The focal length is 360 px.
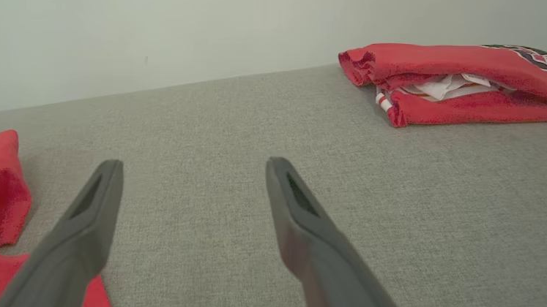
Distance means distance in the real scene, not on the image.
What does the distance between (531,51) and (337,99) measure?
0.200 metres

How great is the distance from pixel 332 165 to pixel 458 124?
125mm

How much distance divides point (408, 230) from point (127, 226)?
0.185m

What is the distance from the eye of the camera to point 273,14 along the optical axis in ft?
2.014

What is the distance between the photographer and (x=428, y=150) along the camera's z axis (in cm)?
30.8

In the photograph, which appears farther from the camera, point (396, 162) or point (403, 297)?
point (396, 162)

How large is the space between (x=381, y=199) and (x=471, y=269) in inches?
2.61

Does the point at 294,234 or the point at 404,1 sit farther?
the point at 404,1

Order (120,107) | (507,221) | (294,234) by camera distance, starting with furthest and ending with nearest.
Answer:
(120,107)
(507,221)
(294,234)

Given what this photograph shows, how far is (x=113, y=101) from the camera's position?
16.87 inches

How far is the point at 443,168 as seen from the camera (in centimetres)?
28.9

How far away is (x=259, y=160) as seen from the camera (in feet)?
0.991

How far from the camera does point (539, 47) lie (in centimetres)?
69.1

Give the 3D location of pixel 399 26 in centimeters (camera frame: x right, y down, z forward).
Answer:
(20.7, -21.3, 65.0)

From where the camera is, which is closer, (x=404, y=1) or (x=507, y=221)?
(x=507, y=221)

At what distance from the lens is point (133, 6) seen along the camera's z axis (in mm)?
575

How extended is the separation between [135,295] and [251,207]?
0.097m

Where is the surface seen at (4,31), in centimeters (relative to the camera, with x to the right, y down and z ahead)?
(-47.1, -22.0, 56.3)

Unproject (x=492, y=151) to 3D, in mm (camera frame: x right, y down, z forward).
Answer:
(165, -1, 306)

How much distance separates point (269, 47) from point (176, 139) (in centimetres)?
36.0

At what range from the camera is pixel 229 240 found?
231mm

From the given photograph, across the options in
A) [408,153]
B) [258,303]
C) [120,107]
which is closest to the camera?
[258,303]

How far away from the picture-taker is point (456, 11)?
0.648 m
